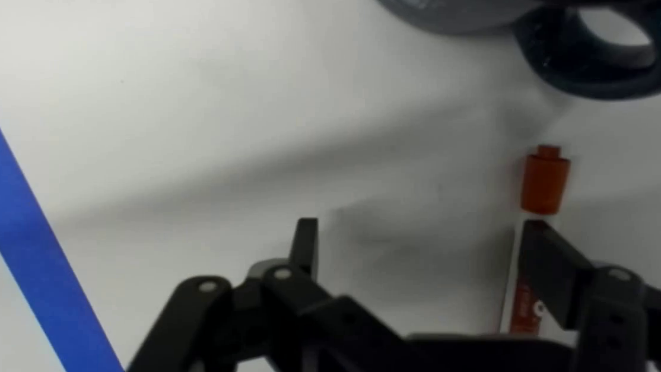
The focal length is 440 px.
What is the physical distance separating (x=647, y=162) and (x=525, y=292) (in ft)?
0.260

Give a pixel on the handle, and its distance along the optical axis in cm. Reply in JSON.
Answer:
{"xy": [600, 83], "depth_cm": 13.7}

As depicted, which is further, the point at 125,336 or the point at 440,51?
the point at 125,336

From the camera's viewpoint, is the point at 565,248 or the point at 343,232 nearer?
the point at 565,248

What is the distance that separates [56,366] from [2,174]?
0.089 meters

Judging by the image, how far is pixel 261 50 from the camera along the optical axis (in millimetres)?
169

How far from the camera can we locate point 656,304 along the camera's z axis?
11.3 centimetres

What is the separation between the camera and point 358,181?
184 mm

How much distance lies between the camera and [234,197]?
18.2 cm

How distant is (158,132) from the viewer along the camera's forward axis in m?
0.174

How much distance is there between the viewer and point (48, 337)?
192 mm

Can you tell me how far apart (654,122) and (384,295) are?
5.53 inches

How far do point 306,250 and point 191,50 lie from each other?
0.091 metres

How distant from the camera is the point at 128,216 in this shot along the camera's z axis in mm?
181

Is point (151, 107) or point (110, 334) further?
point (110, 334)

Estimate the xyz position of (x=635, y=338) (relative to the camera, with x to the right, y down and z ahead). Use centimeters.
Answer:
(6.1, 3.0, 8.6)

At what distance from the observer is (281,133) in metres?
0.177

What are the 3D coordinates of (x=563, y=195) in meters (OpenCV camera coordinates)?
(0.104, 0.004, 0.193)
